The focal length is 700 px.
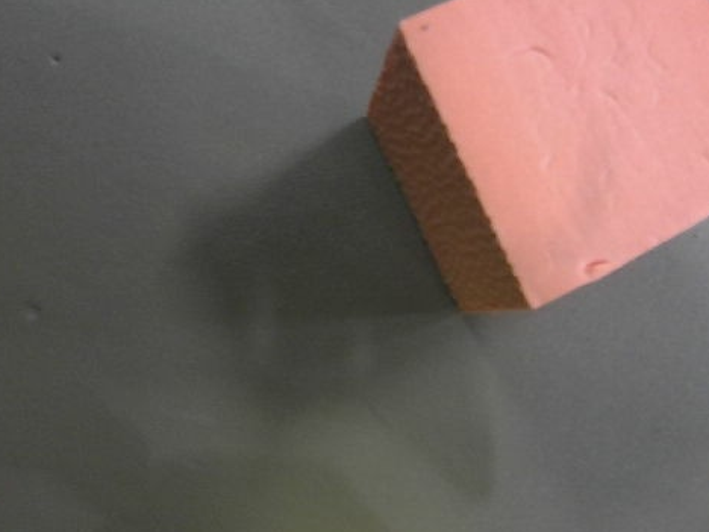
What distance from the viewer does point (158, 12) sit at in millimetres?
187

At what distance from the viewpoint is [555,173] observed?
13.1cm

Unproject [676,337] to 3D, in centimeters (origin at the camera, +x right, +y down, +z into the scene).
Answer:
(9.0, 2.0, 19.2)

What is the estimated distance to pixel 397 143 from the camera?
0.555 ft

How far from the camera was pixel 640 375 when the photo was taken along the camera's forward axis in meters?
0.19

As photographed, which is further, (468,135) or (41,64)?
(41,64)

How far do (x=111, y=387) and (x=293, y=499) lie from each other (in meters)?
0.05

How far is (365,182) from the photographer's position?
0.19 meters

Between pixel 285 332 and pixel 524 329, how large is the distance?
0.06 m

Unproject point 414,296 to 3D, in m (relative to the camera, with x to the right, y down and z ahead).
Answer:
(0.016, 0.008, 0.187)

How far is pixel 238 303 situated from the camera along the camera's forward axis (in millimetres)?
184

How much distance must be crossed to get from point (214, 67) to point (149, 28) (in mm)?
19

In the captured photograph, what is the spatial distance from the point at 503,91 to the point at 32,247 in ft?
0.40

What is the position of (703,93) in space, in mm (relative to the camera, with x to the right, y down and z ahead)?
(68, -34, 135)

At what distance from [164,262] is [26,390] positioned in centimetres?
4.5

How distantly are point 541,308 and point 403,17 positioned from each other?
8.8 centimetres

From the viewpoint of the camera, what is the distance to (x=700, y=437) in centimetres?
19.0

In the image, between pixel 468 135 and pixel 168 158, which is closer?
pixel 468 135

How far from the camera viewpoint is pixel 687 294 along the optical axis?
193mm

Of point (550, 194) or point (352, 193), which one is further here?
point (352, 193)

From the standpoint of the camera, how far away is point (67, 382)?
0.589 feet
